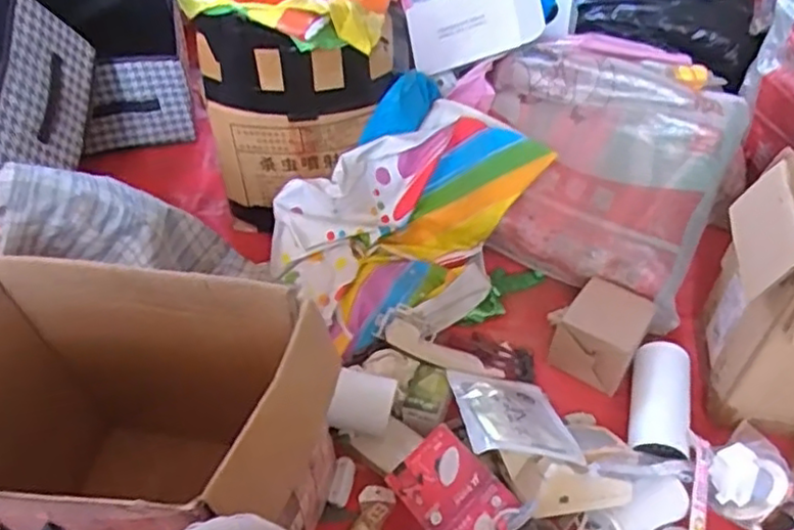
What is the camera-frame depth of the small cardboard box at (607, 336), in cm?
103.3
